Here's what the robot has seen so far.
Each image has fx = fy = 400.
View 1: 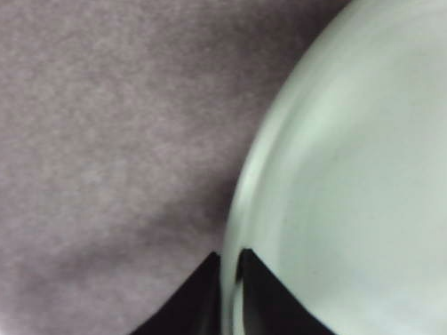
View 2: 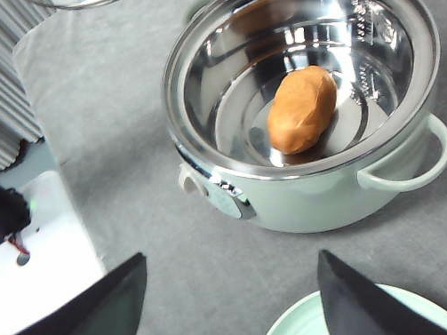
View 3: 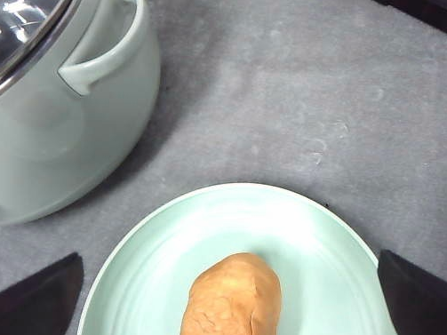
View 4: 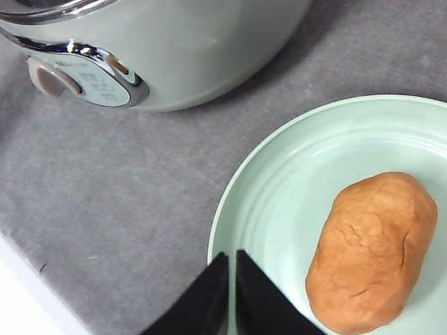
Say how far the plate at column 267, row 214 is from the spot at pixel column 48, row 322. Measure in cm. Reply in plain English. As the crow flies, the plate at column 267, row 214 to the spot at pixel column 48, row 322 is 20.1 cm.
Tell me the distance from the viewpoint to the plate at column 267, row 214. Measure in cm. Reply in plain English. From where the picture was taken, the plate at column 267, row 214 is about 27.5 cm away.
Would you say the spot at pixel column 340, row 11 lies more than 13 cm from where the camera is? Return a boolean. True
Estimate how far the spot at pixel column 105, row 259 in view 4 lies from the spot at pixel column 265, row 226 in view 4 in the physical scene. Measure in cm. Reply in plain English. The straight-line distance between the spot at pixel column 265, row 226 in view 4 and the spot at pixel column 105, row 259 in view 4 is 13.7 cm.
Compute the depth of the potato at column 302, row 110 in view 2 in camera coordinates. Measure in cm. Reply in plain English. The camera is separated from the potato at column 302, row 110 in view 2 by 36.5 cm.
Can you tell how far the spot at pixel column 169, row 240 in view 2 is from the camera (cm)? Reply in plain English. In camera coordinates, the spot at pixel column 169, row 240 in view 2 has a depth of 45.7 cm.
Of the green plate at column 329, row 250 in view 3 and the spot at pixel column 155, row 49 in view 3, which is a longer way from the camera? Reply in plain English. Of the pair the green plate at column 329, row 250 in view 3 and the spot at pixel column 155, row 49 in view 3, the one farther out is the spot at pixel column 155, row 49 in view 3.
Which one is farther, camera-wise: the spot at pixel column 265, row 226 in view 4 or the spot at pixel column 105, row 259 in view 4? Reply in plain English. Between the spot at pixel column 265, row 226 in view 4 and the spot at pixel column 105, row 259 in view 4, the one lying at greater depth is the spot at pixel column 105, row 259 in view 4.
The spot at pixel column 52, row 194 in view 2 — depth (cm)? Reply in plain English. The camera sees the spot at pixel column 52, row 194 in view 2 at a depth of 54.1 cm.
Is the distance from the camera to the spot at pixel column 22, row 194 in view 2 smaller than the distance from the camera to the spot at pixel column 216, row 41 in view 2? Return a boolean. False
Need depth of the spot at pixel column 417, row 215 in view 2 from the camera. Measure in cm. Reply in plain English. Relative to the camera, the spot at pixel column 417, row 215 in view 2 sits at a depth of 38.9 cm.
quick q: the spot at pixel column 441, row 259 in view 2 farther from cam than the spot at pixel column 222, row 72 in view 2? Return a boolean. False
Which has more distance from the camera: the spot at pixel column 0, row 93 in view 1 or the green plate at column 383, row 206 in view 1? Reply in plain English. Measured from the camera, the farther of the green plate at column 383, row 206 in view 1 and the spot at pixel column 0, row 93 in view 1 is the green plate at column 383, row 206 in view 1.
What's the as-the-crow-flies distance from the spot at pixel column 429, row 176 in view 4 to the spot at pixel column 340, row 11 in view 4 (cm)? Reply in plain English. Measured in 3D, the distance from the spot at pixel column 429, row 176 in view 4 to the spot at pixel column 340, row 11 in view 4 is 14.7 cm.
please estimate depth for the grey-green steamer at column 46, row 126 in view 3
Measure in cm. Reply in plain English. Measured from the camera, the grey-green steamer at column 46, row 126 in view 3 is 24.5 cm away.
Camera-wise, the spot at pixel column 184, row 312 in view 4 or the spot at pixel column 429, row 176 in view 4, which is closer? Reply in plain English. In the comparison between the spot at pixel column 184, row 312 in view 4 and the spot at pixel column 429, row 176 in view 4, the closer to the camera is the spot at pixel column 184, row 312 in view 4.
